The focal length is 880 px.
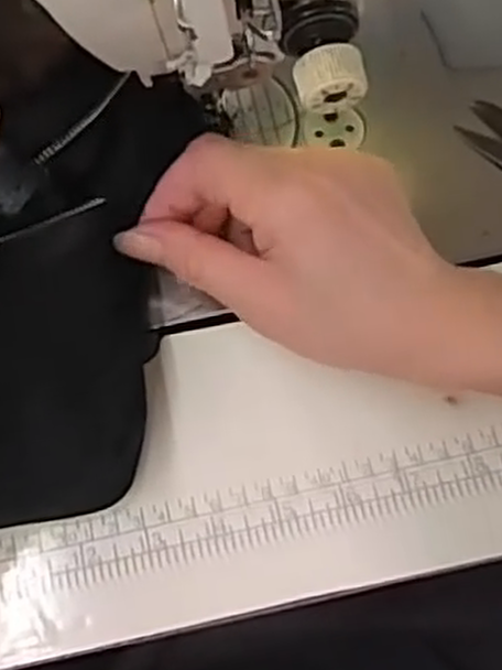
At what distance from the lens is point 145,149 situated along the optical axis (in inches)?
13.76

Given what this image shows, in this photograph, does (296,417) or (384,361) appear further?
(296,417)

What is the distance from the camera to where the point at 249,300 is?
1.052 feet

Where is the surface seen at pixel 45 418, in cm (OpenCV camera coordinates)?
(-7.1, 2.9, 30.8)

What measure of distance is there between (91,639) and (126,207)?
0.164 metres

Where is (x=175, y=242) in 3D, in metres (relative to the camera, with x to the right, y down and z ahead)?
(-0.028, -0.035, 0.332)

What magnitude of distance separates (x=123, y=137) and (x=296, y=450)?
0.456ft

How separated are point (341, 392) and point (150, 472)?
8.2cm

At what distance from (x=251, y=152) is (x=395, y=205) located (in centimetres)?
5.5

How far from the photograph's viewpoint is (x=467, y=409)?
13.68 inches

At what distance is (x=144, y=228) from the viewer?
0.336 m

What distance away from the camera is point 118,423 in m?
0.326

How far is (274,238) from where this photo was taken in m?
0.309

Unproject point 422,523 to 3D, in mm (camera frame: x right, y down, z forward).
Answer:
(66, 73, 338)

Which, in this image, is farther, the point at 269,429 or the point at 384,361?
the point at 269,429

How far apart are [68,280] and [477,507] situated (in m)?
0.177

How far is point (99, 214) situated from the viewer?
329mm

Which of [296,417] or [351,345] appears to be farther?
[296,417]

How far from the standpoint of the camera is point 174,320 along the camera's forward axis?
1.199 ft

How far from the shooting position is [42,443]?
31.1 centimetres

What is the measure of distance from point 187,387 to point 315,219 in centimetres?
9.5
